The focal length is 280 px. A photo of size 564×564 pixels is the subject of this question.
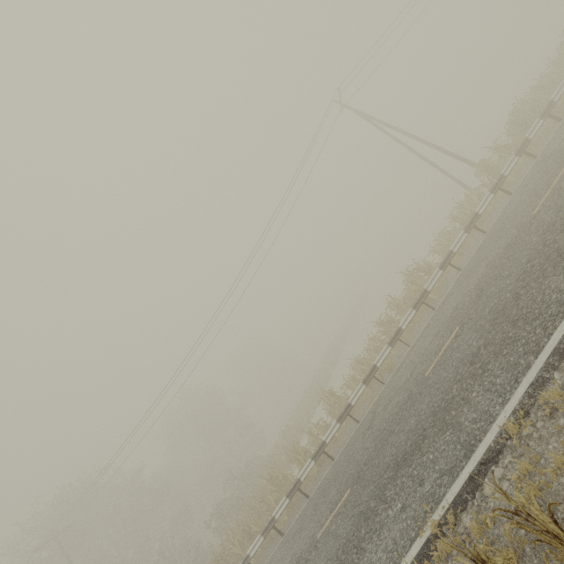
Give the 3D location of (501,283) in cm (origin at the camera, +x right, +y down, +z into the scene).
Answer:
(597, 4, 766)

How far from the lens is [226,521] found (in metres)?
24.6

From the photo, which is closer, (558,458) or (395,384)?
(558,458)

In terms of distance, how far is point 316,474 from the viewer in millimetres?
13742

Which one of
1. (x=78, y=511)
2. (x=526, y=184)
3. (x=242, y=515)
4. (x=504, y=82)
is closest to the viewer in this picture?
(x=526, y=184)

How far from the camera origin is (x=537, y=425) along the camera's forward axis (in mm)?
4367

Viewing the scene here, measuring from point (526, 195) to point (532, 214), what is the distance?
224 cm

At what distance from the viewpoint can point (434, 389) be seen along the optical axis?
24.6 feet

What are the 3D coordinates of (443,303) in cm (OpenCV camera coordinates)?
(650, 87, 1134)

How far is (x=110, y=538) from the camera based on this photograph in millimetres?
28125

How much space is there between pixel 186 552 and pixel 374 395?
28196 mm

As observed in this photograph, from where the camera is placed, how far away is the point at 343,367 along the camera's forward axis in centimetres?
3300

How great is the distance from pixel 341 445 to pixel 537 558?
10593mm

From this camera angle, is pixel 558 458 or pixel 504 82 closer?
pixel 558 458

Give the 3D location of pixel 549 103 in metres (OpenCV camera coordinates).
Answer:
(11.69, -7.80, 12.33)

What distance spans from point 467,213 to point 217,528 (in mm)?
30065

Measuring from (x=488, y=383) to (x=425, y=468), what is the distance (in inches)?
86.3

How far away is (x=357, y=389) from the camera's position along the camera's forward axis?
12.4 meters

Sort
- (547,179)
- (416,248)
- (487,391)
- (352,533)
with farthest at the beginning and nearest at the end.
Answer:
(416,248), (547,179), (352,533), (487,391)

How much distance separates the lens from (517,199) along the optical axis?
35.3ft

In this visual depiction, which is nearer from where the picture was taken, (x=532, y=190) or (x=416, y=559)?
(x=416, y=559)
